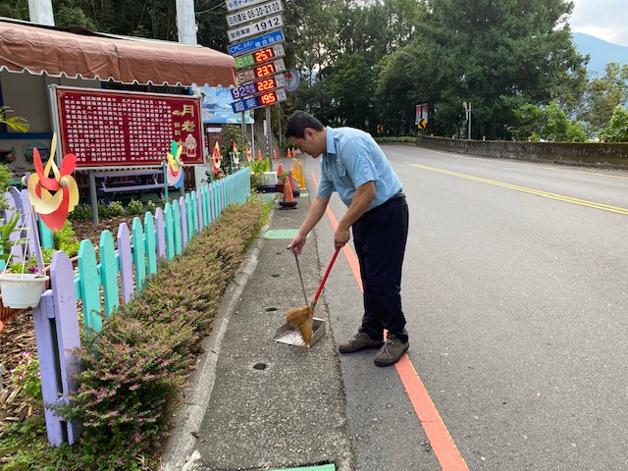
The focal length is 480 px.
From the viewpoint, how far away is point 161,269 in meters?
3.89

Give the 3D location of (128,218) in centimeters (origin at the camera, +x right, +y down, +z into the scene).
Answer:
(-319, -29, 819)

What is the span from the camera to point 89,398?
225 centimetres

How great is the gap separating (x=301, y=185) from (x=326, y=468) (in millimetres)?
12233

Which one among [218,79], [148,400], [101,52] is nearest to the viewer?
[148,400]

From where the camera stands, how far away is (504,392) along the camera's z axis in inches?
114

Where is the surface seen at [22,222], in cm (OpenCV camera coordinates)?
(-305, -14, 499)

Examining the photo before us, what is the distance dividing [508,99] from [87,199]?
108 ft

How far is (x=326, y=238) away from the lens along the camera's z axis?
7305 mm

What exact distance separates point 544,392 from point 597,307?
168cm

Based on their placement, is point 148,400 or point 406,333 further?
point 406,333

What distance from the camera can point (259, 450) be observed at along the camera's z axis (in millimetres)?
2398

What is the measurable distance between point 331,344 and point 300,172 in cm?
1212

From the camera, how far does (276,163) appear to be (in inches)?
1073

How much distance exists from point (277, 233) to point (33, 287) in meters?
5.72

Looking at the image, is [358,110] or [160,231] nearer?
[160,231]

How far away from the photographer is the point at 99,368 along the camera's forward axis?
2.32 meters

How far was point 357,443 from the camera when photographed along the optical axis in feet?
8.06

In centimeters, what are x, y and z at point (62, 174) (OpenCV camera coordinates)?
(-134, -33, 255)

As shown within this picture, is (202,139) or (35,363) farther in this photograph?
(202,139)

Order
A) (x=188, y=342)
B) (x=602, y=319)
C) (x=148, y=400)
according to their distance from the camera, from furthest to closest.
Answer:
1. (x=602, y=319)
2. (x=188, y=342)
3. (x=148, y=400)

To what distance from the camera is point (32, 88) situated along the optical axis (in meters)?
8.81

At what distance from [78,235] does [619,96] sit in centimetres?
4531
